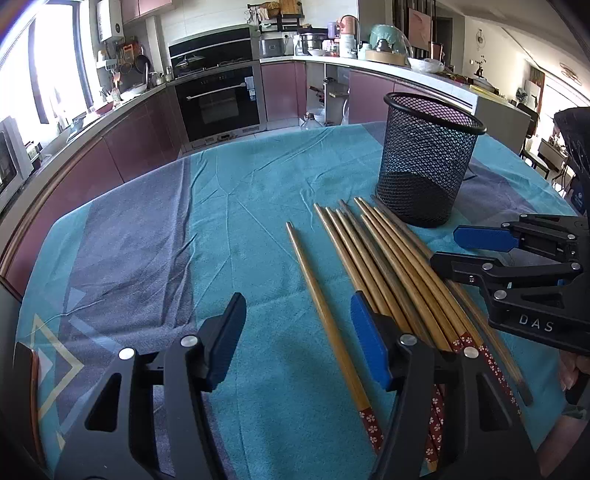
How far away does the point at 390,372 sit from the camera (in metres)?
0.061

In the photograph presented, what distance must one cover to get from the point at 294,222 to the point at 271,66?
218.3 cm

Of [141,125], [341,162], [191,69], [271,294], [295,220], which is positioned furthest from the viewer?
[191,69]

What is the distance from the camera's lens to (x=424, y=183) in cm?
15.2

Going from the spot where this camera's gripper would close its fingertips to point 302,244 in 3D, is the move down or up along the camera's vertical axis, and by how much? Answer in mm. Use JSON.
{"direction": "up", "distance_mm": 30}

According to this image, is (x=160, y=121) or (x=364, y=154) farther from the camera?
(x=160, y=121)

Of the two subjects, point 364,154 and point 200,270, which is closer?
point 200,270

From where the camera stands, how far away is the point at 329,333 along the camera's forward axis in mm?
122

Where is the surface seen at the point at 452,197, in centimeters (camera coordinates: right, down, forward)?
(13.4, -3.5, 16.1)

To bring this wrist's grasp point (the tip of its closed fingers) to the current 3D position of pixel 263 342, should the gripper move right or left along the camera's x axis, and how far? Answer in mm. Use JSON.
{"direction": "left", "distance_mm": 19}

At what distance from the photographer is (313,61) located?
1350 mm

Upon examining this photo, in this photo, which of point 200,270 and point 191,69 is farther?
point 191,69

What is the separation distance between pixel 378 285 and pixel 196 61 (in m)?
2.429

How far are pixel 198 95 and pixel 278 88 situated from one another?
30.51 inches

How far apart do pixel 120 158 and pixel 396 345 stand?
1153mm

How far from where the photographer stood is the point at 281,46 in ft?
5.252

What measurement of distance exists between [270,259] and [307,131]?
0.216 metres

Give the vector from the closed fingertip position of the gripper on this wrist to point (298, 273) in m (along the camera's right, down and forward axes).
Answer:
(0.001, -0.011, 0.024)

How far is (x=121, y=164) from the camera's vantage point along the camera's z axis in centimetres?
75.5

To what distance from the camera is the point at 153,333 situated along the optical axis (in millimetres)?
122

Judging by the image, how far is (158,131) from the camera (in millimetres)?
1338

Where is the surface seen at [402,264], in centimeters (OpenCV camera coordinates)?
(7.4, 1.8, 14.7)

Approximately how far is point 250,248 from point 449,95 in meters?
0.792

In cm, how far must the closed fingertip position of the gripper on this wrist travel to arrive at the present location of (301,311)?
1.1

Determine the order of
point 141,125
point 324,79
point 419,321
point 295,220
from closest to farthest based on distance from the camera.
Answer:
point 419,321
point 295,220
point 141,125
point 324,79

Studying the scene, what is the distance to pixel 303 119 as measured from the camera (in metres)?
2.073

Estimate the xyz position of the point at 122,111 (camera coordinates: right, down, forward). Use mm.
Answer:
(-884, -640, 751)
